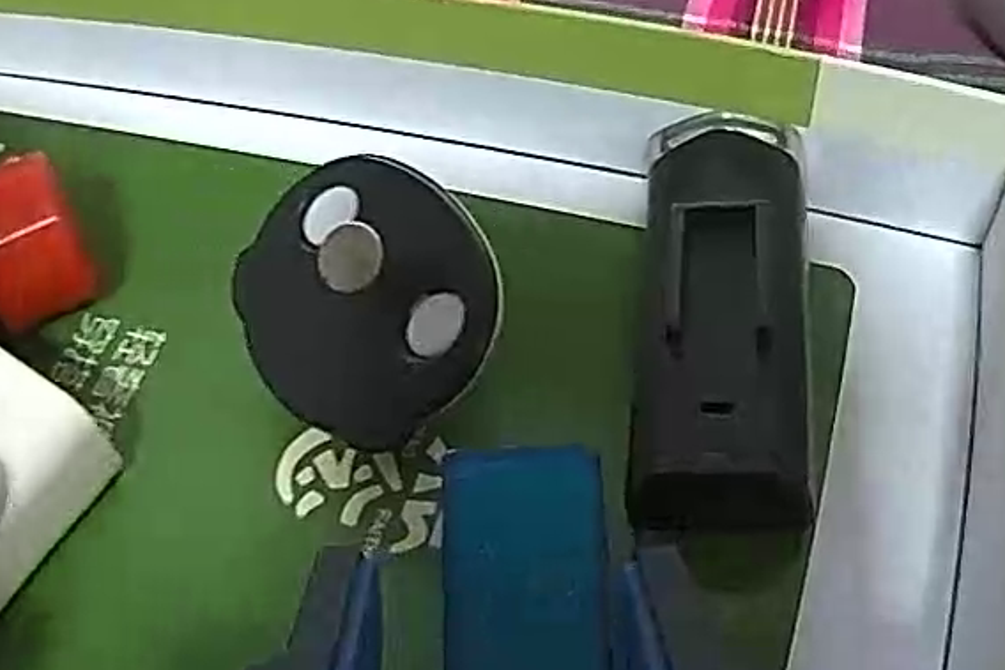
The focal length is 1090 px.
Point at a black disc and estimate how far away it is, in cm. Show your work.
Position in the image: (367, 301)
Endpoints: (293, 414), (443, 189)
Size in pixels = √((443 - 293)² + (414 - 189)²) = 270 px
Physical size ≈ 4.1 cm
Distance = focal length · physical size / size in pixels = 1090 · 4.1 / 270 = 16.6 cm
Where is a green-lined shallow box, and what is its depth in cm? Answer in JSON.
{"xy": [920, 540], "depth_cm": 14.8}
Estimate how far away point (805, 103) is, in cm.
16.9
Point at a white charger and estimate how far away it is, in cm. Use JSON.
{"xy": [9, 478], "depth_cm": 14.5}
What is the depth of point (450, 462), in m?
0.145
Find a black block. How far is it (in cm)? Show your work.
Position in the image: (721, 345)
Endpoints: (643, 325), (805, 325)
Size in pixels = 805 - 643 = 162 px
Physical size ≈ 2.3 cm
Distance = focal length · physical size / size in pixels = 1090 · 2.3 / 162 = 15.5 cm
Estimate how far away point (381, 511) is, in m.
0.159
